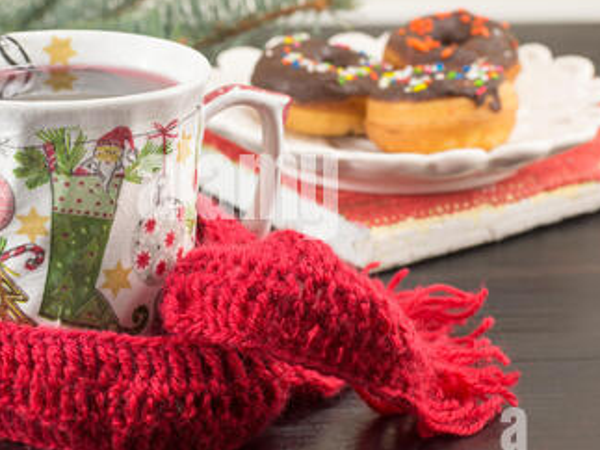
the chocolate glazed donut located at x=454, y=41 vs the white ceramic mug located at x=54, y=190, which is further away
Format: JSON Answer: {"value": "chocolate glazed donut"}
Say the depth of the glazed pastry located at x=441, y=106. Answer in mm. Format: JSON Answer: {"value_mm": 763}
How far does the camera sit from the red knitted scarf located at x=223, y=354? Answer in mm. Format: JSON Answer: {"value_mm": 577}
